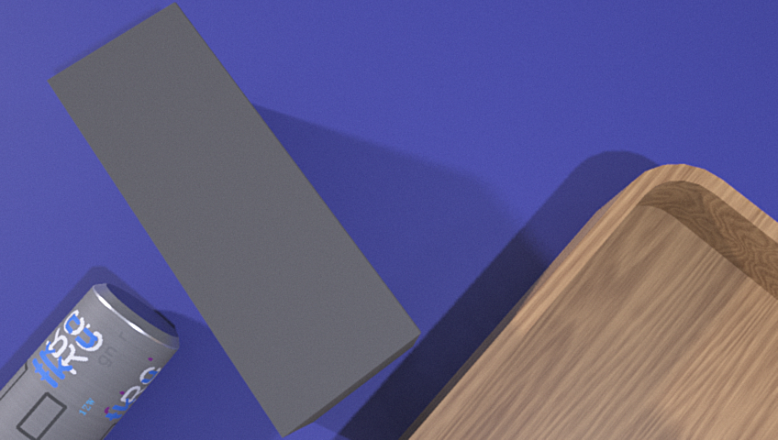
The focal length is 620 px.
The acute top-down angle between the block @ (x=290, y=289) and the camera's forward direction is 36 deg.
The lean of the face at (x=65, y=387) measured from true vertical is 78 deg.
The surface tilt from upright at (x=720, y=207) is 0 deg.
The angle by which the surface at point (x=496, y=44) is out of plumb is 90 deg.
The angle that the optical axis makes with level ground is 75 deg.
